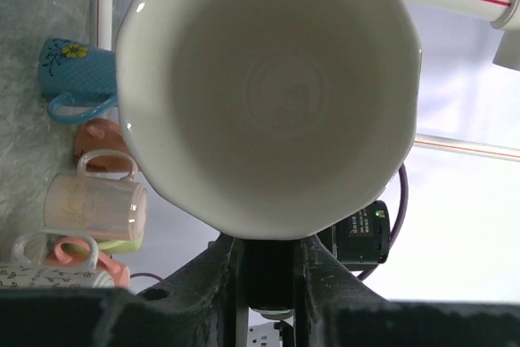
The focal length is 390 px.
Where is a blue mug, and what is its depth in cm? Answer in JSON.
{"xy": [78, 66], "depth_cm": 46.4}
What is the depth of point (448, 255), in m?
1.025
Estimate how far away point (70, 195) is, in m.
0.515
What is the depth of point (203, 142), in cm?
11.2
